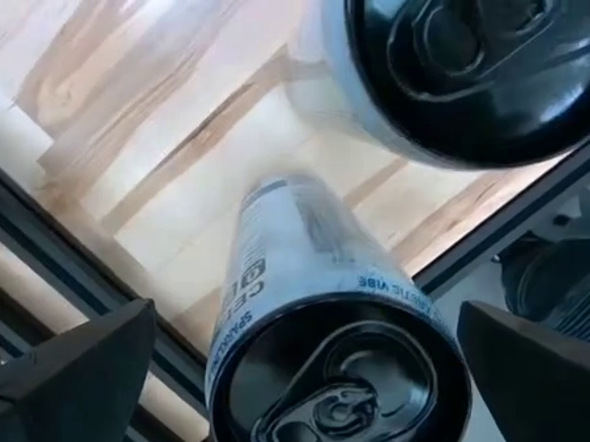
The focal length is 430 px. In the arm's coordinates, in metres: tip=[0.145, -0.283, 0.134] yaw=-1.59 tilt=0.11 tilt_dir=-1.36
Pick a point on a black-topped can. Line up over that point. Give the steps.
Black-topped can: at (335, 395)
Where the gripper would land: (306, 316)
Error right in the picture: about 0.002 m
Error up in the picture: about -0.006 m
Picture right, in the arm's axes = (cos(yaw), sin(yaw)) = (cos(-1.59), sin(-1.59)) = (-0.019, -1.000)
Picture up, in the arm's axes = (-sin(yaw), cos(yaw)) = (1.000, -0.019)
Move = error right * picture right + error up * picture up = 0.002 * (-0.019, -1.000) + (-0.006) * (1.000, -0.019) = (-0.006, -0.002) m
New position = tip + move = (0.145, -0.283) + (-0.006, -0.002) = (0.139, -0.285) m
Distance to move = sqrt((-0.006)^2 + (-0.002)^2) = 0.006 m
Lined up before moving (within 0.02 m)? 0.006 < 0.02, so yes
